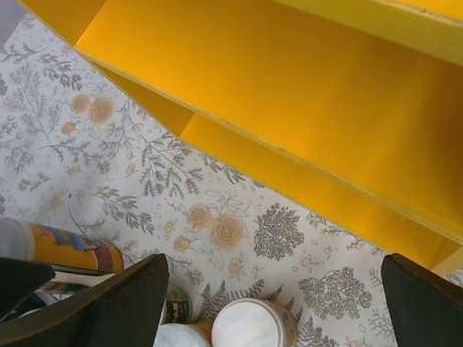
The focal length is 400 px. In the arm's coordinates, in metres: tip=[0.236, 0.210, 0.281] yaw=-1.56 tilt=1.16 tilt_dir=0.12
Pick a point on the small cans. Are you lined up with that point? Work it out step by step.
Small cans: at (250, 335)
Where the gripper would land if lowered vertically: (345, 296)
Gap right in the image ≈ -0.075 m
Gap up in the image ≈ -0.036 m
Image right, in the arm's axes = (cos(yaw), sin(yaw)) = (cos(-1.56), sin(-1.56)) = (0.011, -1.000)
Image up, in the arm's axes = (-sin(yaw), cos(yaw)) = (1.000, 0.011)
Move = gap right * image right + gap up * image up = -0.075 * (0.011, -1.000) + (-0.036) * (1.000, 0.011) = (-0.037, 0.075) m
New position = tip + move = (0.236, 0.210) + (-0.037, 0.075) = (0.199, 0.285) m
Distance to move = sqrt((-0.037)^2 + 0.075^2) = 0.084 m
Lined up (within 0.02 m)? 0.084 >= 0.02, so no
